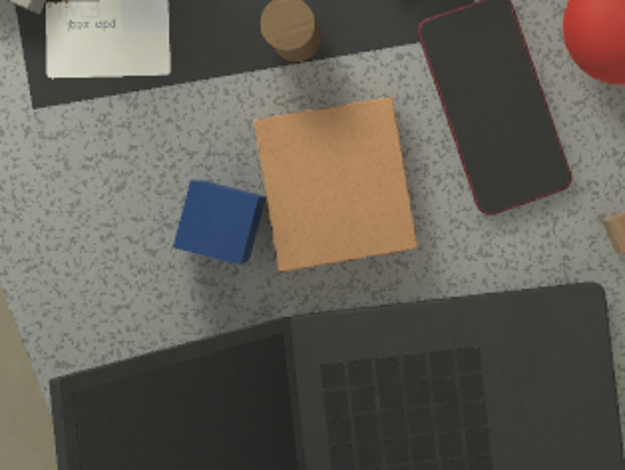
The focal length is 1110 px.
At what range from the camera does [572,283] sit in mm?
774

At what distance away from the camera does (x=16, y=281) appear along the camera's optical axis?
31.71 inches

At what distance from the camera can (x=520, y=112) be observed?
30.15 inches

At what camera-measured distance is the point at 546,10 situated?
30.30 inches

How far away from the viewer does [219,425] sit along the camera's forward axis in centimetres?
71.6

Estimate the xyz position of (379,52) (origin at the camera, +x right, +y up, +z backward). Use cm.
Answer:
(4.7, 12.9, -78.0)

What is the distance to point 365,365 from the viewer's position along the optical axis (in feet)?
2.55

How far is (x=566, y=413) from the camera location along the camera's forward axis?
771 millimetres

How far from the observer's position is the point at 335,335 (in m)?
0.78

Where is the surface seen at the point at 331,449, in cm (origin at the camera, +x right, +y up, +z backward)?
(1.4, -14.7, -78.2)
